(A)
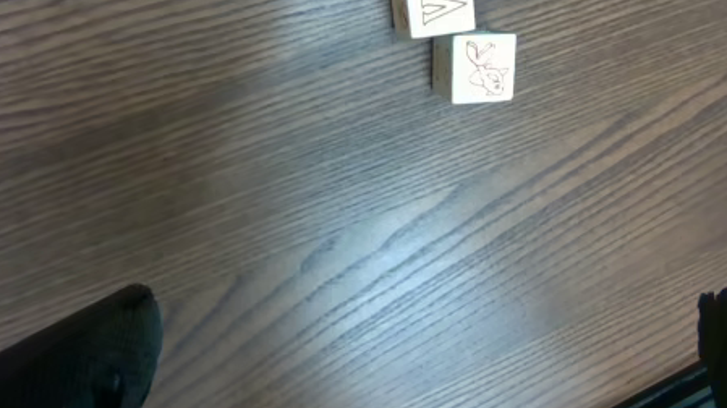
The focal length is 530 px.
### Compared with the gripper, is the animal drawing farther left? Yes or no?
no

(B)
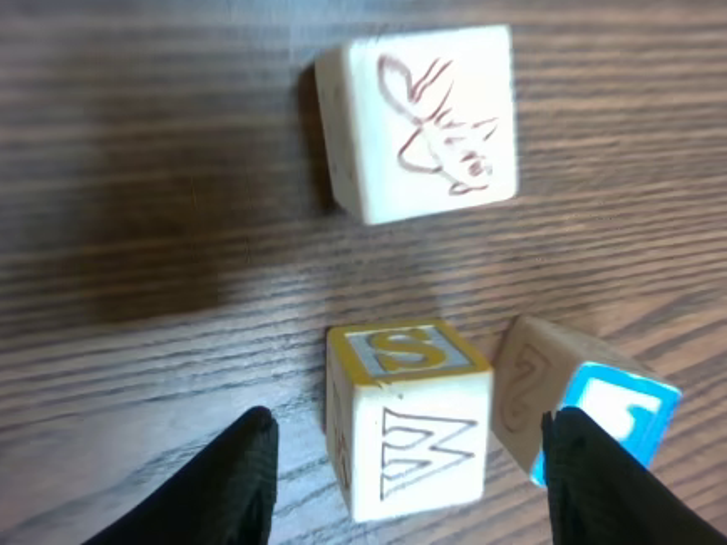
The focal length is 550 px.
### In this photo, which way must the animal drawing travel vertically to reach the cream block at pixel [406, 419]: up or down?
down

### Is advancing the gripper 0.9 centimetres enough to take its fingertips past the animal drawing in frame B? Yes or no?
no

